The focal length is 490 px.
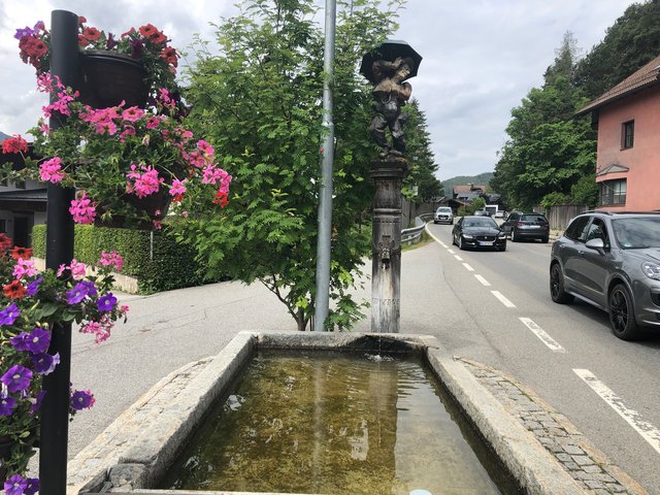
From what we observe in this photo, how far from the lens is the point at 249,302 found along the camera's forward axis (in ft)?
32.9

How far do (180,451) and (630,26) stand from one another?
51.8 m

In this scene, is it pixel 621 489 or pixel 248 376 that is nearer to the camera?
pixel 621 489

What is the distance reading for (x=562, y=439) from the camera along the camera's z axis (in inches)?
132

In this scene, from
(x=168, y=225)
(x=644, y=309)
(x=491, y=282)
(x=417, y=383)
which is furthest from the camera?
(x=491, y=282)

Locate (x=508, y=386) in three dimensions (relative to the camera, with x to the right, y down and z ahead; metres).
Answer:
(1.67, 1.30, 4.61)

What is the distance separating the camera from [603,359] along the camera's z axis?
5.85 metres

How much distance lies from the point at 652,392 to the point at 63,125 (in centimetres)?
532

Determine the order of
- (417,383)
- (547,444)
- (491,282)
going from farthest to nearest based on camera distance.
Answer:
(491,282)
(417,383)
(547,444)

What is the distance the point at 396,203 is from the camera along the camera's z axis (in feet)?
18.1

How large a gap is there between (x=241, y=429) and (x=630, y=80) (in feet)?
110

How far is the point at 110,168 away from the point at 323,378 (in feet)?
9.16

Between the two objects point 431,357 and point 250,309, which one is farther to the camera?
point 250,309

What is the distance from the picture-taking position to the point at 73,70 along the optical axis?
80.4 inches

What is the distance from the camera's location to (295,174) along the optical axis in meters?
5.20

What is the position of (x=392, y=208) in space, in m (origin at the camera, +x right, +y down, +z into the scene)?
(0.70, -0.43, 5.50)

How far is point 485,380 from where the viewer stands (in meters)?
4.76

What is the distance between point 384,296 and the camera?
5.54m

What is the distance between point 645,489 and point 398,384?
1819 mm

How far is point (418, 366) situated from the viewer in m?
4.68

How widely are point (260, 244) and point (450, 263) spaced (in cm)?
1279

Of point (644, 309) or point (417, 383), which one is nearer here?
point (417, 383)

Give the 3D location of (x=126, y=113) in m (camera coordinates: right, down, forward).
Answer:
(-0.82, -0.54, 1.99)
